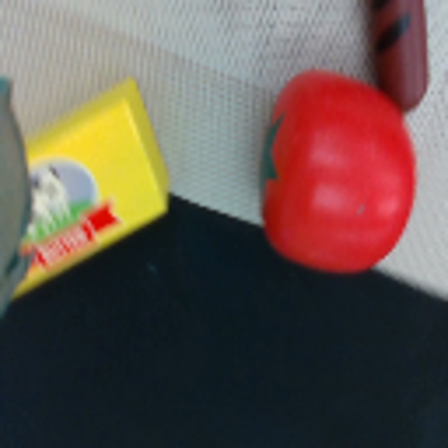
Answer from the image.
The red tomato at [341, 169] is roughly 5.1 centimetres across.
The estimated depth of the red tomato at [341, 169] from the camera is 14.5 centimetres.
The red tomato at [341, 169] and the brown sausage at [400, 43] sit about 4.4 centimetres from each other.
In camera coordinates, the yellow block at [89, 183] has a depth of 16.6 centimetres.
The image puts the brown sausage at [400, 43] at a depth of 15.6 centimetres.
